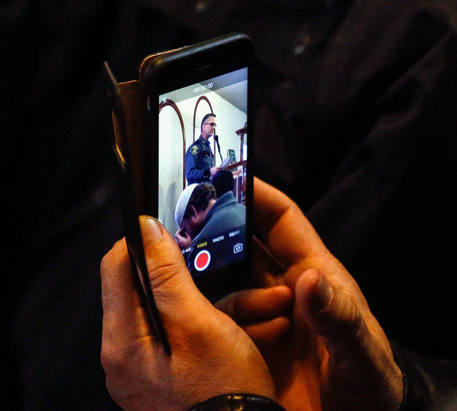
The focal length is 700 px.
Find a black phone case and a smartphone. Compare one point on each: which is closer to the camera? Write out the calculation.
Black phone case: at (131, 211), depth ≈ 32.4 cm
Smartphone: at (202, 156), depth ≈ 40.4 cm
Compare the depths: 32.4 < 40.4
Closer to the camera: black phone case
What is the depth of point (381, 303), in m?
0.515
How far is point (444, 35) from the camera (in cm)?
47.9
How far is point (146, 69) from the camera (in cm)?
36.1
